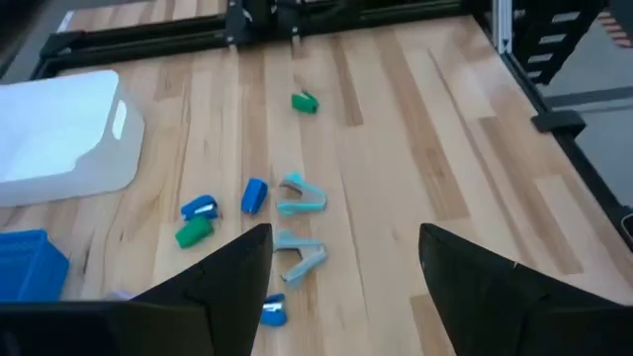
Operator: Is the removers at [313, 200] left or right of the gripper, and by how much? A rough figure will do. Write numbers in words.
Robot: left two centimetres
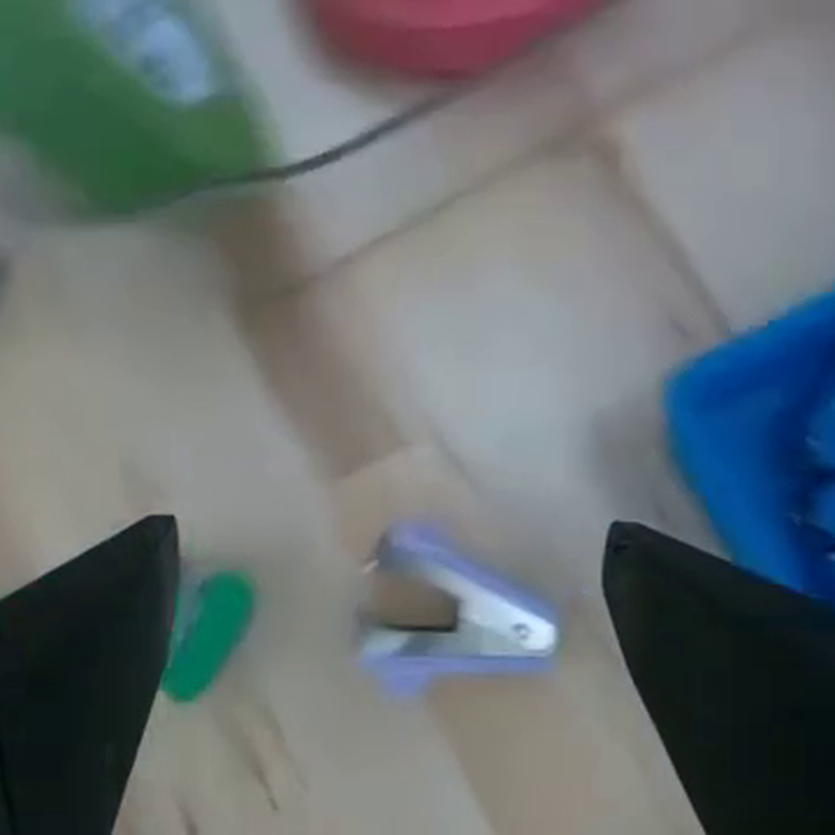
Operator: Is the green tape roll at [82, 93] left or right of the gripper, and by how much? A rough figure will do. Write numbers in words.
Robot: left six centimetres
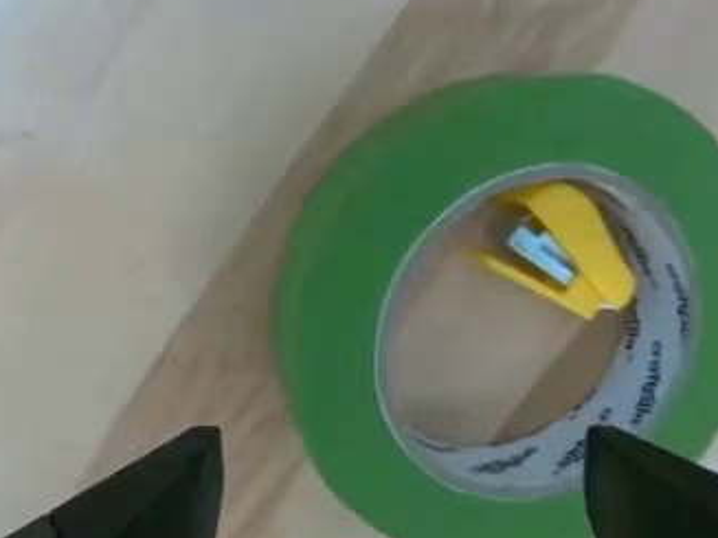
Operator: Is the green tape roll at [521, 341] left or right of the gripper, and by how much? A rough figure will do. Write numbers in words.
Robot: right four centimetres
